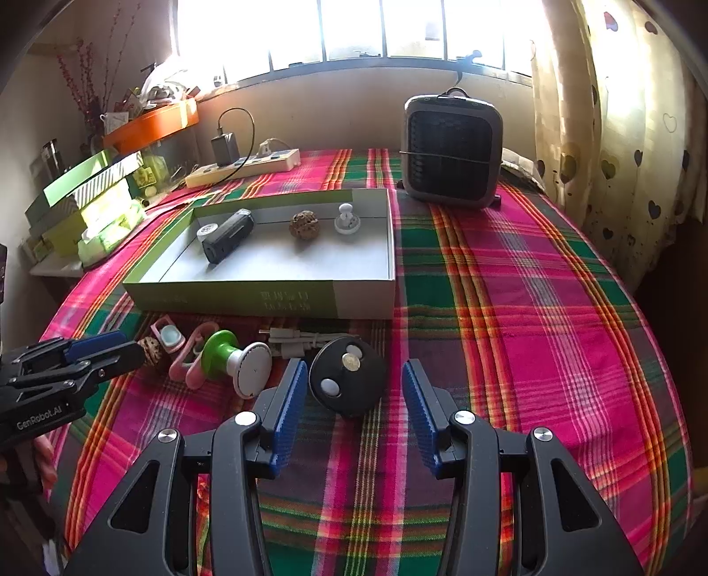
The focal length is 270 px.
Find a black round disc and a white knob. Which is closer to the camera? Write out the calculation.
Black round disc: pixel (348, 377), depth ≈ 13.5 cm
White knob: pixel (348, 219), depth ≈ 24.9 cm
Depths: 13.5 < 24.9
Closer: black round disc
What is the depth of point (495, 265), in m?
0.217
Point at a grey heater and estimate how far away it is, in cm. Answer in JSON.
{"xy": [451, 150], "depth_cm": 24.8}
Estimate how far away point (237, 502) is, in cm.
4.4
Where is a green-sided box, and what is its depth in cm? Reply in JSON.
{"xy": [283, 301], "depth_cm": 17.6}
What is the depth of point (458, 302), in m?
0.190
